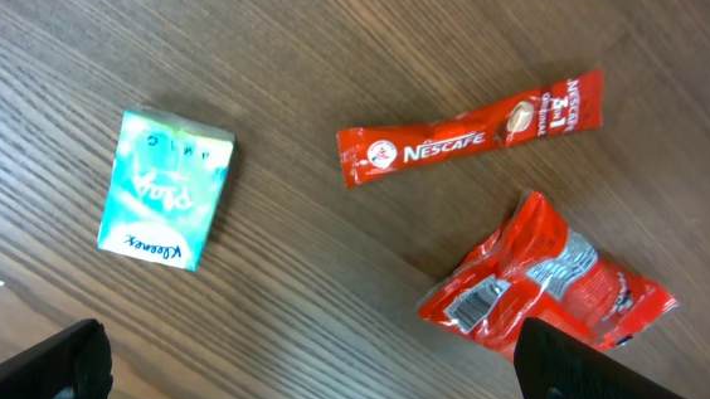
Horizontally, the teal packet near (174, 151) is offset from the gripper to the left.
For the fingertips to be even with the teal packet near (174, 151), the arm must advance 10.8 cm.
